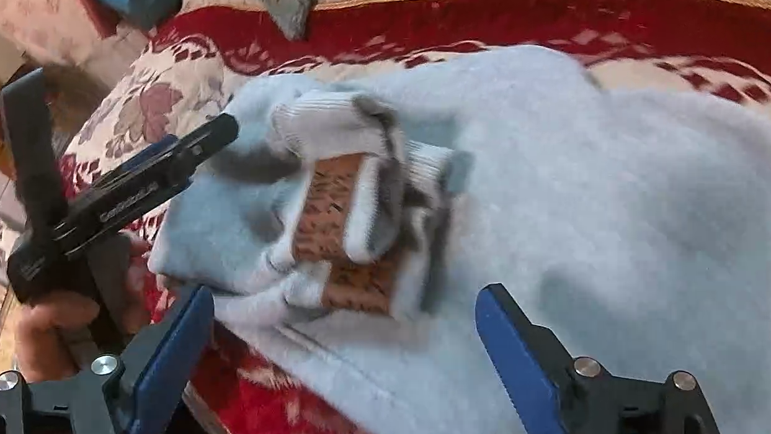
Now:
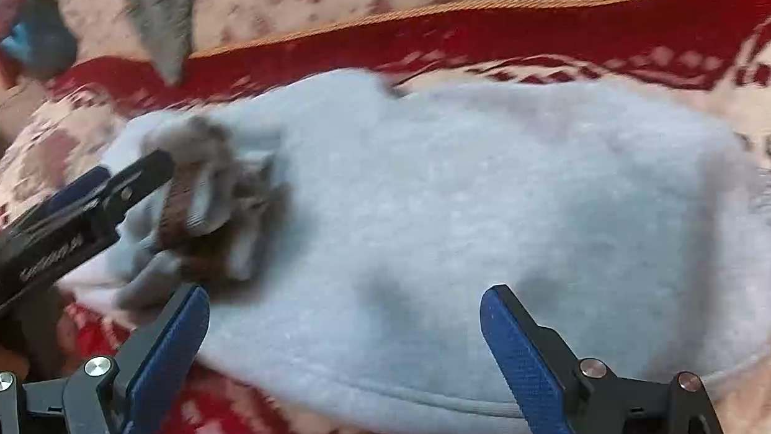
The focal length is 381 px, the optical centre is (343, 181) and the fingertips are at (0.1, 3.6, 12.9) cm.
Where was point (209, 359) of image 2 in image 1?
[334, 398]
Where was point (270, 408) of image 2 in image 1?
out of view
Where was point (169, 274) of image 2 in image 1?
[306, 304]
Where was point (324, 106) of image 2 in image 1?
[511, 95]
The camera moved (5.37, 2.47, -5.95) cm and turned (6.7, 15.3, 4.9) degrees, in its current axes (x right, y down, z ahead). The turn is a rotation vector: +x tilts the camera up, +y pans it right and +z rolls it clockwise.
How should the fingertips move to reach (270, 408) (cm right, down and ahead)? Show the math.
Match in image 1: out of view, so can't triangulate
Depth ≈ 20.1 cm
Right of the camera ≈ -4.5 cm
Down from the camera ≈ 13.9 cm
From the fingertips = (right, down, depth) - fingertips = (-4.5, 13.9, 20.1) - (0.1, 3.6, 12.9) = (-4.6, 10.3, 7.2) cm
Would the fingertips close on that exact spot? no
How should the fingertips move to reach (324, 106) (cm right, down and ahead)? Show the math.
Match in image 1: (511, 95)
Lens distortion: too large to triangulate
Depth ≈ 28.5 cm
Right of the camera = (x - centre x) · depth / focal length = (324 - 343) · 28.5 / 381 = -1.4 cm
Down from the camera = (y - centre y) · depth / focal length = (106 - 181) · 28.5 / 381 = -5.6 cm
From the fingertips = (right, down, depth) - fingertips = (-1.4, -5.6, 28.5) - (0.1, 3.6, 12.9) = (-1.5, -9.2, 15.6) cm
Would the fingertips close on that exact spot? no
